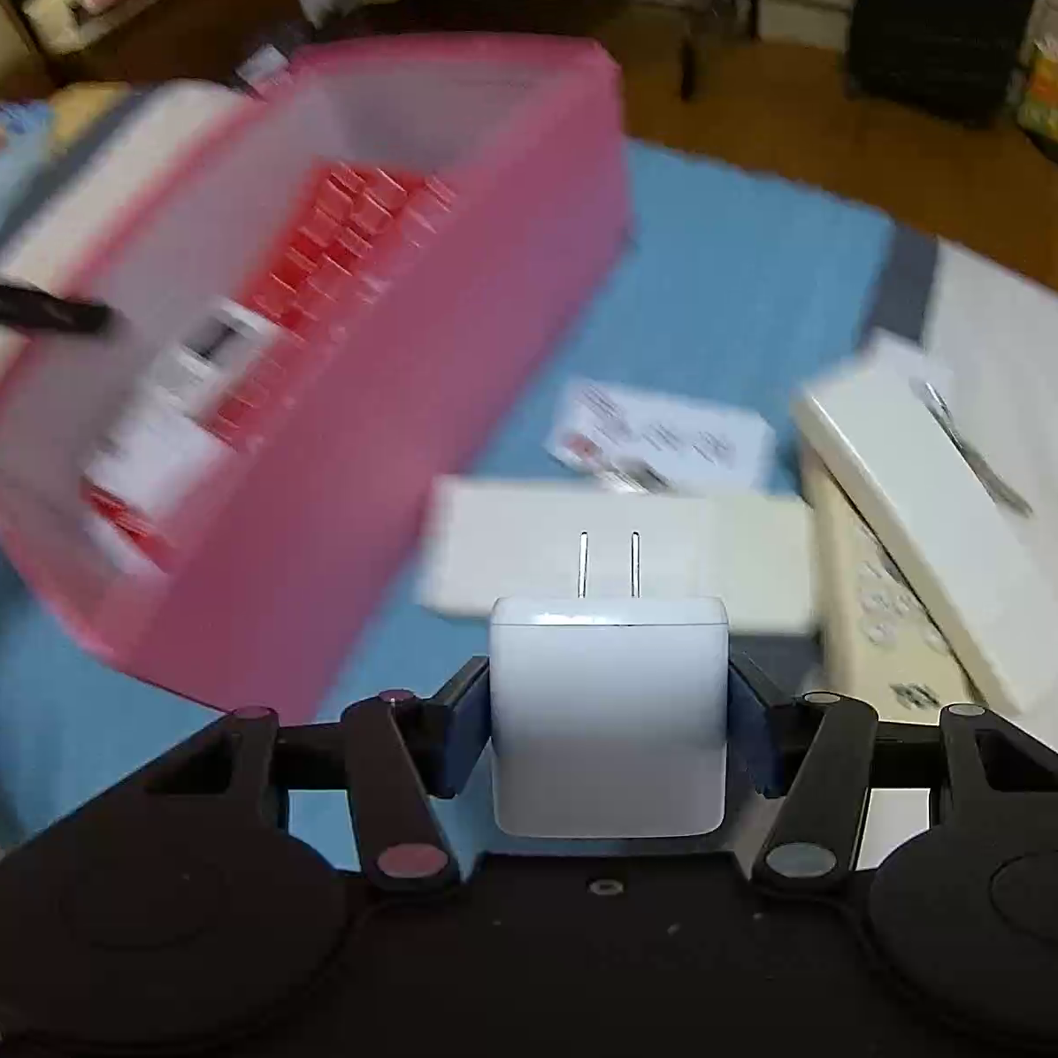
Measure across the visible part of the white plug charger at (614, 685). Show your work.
True size ≈ 4.5 cm
Edges: (490, 685), (726, 685)
Size in the image = 726 - 490 = 236 px
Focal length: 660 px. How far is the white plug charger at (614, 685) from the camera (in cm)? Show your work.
Distance = focal length · true size / size in the image = 660 · 4.5 / 236 = 12.6 cm
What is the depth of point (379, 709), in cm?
9.3
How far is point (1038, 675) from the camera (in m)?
0.193
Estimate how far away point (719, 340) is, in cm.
27.9
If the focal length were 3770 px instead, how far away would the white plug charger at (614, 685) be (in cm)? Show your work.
Distance = focal length · true size / size in the image = 3770 · 4.5 / 236 = 71.9 cm
